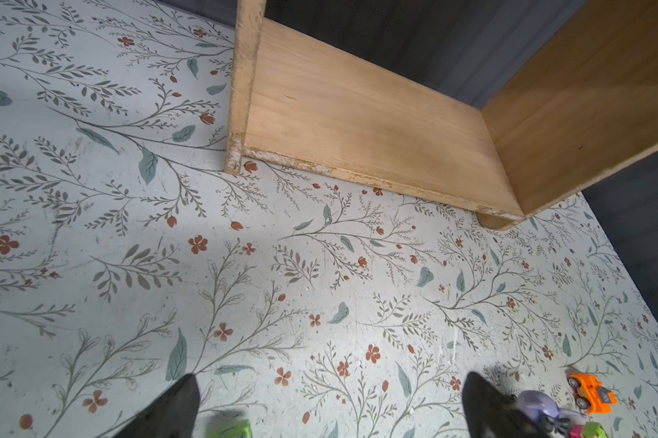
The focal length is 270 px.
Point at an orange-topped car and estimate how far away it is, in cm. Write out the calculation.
Pixel: (594, 398)
Endpoints: (578, 406), (600, 382)
Size in pixels = √((600 − 578)² + (406 − 382)²) = 33 px
Real size ≈ 4.1 cm
Depth = focal length × real size / size in pixels = 270 × 4.1 / 33 = 33.5 cm
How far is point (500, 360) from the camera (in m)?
0.331
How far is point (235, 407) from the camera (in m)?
0.208
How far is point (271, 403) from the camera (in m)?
0.219
